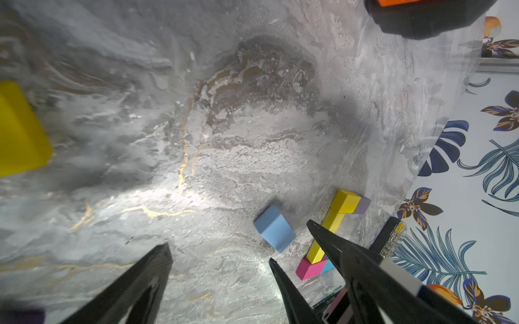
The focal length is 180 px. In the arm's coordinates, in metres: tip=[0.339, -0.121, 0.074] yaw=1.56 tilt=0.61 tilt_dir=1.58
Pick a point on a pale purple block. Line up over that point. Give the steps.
Pale purple block: pixel (364, 204)
Spot straight below the gripper: (209, 191)
Error right in the picture: about 0.274 m
Error up in the picture: about -0.136 m
Picture right, in the arm's axes = (cos(yaw), sin(yaw)) = (cos(1.56), sin(1.56)) = (0.011, 1.000)
Picture up, in the arm's axes = (-sin(yaw), cos(yaw)) = (-1.000, 0.011)
Move = error right * picture right + error up * picture up = 0.274 * (0.011, 1.000) + (-0.136) * (-1.000, 0.011) = (0.139, 0.273) m
Target = tip + move = (0.339, -0.121) + (0.139, 0.273) = (0.478, 0.152) m
Distance to move = sqrt(0.139^2 + 0.273^2) = 0.306 m
Lined up already (within 0.02 m)? 0.306 >= 0.02, so no
